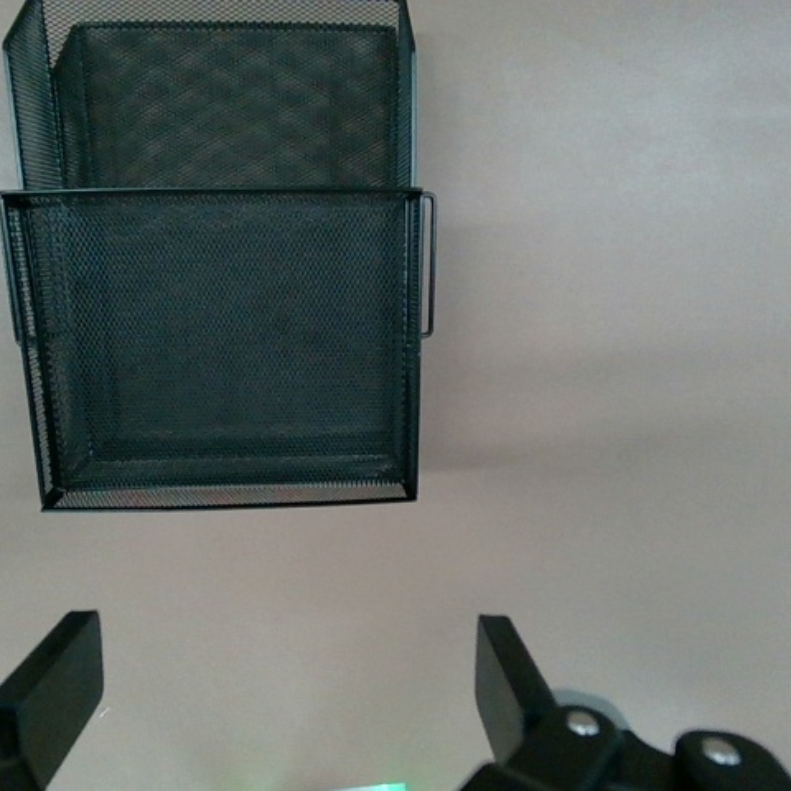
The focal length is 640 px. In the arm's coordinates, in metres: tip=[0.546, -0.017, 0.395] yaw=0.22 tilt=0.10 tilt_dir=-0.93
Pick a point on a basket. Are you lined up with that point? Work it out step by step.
Basket: at (221, 226)
Spot straight below the gripper: (301, 378)
Gap right in the picture: about -0.054 m
Gap up in the picture: about 0.121 m
Picture right, in the arm's axes = (cos(yaw), sin(yaw)) = (cos(0.22), sin(0.22)) = (0.976, 0.218)
Picture up, in the arm's axes = (-sin(yaw), cos(yaw)) = (-0.218, 0.976)
Move = gap right * picture right + gap up * picture up = -0.054 * (0.976, 0.218) + 0.121 * (-0.218, 0.976) = (-0.079, 0.106) m
Goal = tip + move = (0.546, -0.017) + (-0.079, 0.106) = (0.467, 0.089) m
Distance to move = sqrt((-0.079)^2 + 0.106^2) = 0.132 m
Lined up (within 0.02 m)? 0.132 >= 0.02, so no
